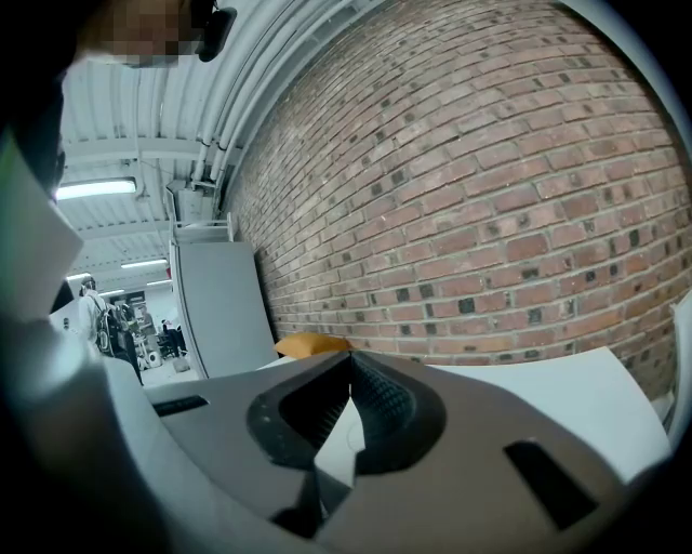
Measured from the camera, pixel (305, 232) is 771 mm away.
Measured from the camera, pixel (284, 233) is 895 mm away.
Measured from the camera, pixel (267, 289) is 1165 mm away.
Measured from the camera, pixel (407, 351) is 512 mm away.
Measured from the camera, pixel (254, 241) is 1229 mm away.
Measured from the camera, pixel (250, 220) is 1260 mm away.
